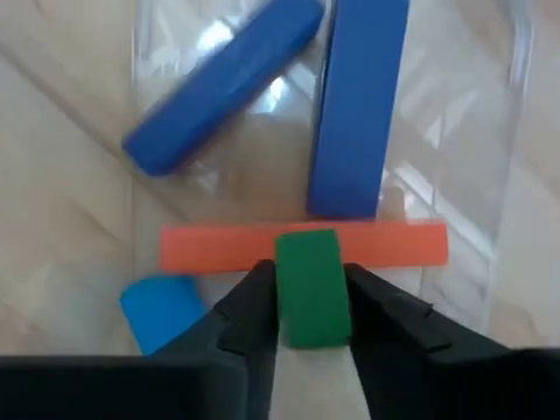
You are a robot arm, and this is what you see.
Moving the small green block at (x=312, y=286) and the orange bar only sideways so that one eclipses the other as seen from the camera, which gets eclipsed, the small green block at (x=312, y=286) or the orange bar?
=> the orange bar
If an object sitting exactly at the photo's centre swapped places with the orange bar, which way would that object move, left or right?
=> right
